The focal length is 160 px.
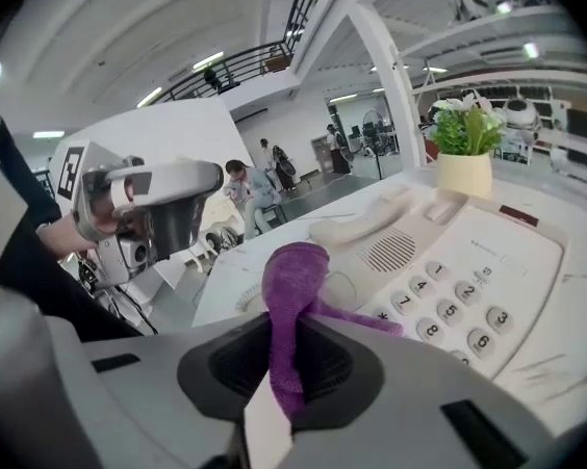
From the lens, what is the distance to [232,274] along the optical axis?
30.8cm

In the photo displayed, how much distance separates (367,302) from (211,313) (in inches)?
9.22

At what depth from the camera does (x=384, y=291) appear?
0.115 m

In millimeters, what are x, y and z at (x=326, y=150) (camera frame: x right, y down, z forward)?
(1088, -2758, 4739)

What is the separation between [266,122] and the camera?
4051 mm

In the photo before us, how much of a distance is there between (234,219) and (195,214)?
228.1cm

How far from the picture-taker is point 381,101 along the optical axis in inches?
167.60

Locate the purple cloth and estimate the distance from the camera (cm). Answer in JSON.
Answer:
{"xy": [294, 282], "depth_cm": 9.5}

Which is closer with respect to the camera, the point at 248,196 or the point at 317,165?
the point at 248,196

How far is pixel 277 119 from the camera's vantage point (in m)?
4.073

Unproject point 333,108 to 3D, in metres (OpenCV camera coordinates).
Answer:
(1.325, -4.059, 4.204)

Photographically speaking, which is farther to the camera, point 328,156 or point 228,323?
point 328,156

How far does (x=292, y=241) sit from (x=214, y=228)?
2.281 m

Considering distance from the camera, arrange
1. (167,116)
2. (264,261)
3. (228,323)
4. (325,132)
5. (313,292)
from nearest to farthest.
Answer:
(228,323)
(313,292)
(264,261)
(167,116)
(325,132)

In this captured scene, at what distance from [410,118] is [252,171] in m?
1.909

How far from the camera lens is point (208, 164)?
120 mm

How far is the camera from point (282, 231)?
399mm

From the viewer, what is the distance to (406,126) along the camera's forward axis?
1.332 m
